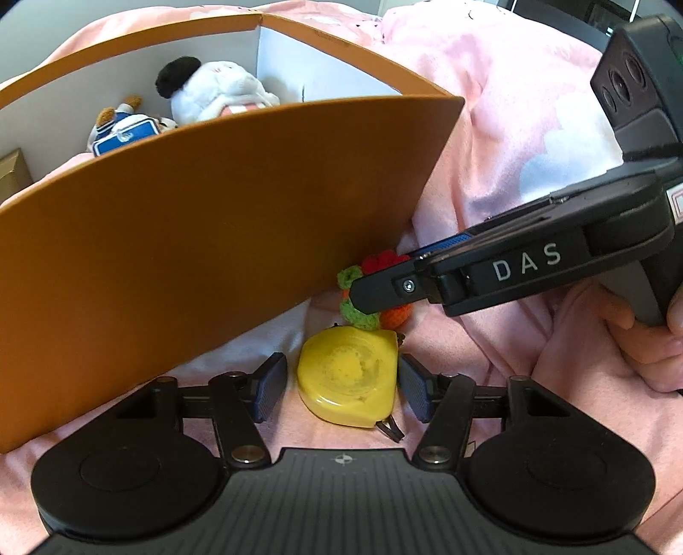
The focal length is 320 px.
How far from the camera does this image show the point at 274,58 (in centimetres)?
21.4

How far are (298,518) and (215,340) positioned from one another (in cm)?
11.8

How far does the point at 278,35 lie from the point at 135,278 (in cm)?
22.7

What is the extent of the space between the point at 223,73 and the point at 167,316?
181 mm

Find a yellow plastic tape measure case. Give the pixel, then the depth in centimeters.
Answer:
(348, 378), 14.1 centimeters

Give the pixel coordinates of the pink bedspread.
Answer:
(491, 150)

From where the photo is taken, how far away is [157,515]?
3.6 centimetres

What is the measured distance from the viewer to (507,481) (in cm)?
4.6

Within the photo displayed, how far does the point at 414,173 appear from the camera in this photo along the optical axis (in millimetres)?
150

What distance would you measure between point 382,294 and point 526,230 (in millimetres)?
65

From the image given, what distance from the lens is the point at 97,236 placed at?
6.8 cm

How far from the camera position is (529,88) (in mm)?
165

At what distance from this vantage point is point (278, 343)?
0.159 meters

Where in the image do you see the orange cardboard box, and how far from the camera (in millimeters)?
(192, 222), 89 millimeters

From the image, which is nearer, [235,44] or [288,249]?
[288,249]

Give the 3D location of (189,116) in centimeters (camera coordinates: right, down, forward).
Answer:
(-11.0, -12.2, 18.6)

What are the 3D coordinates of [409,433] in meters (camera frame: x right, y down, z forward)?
(0.033, 0.073, 0.146)

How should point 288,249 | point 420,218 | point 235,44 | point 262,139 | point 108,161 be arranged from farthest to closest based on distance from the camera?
point 235,44
point 420,218
point 288,249
point 262,139
point 108,161

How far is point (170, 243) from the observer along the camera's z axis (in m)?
0.089

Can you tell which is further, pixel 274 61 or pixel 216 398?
pixel 274 61
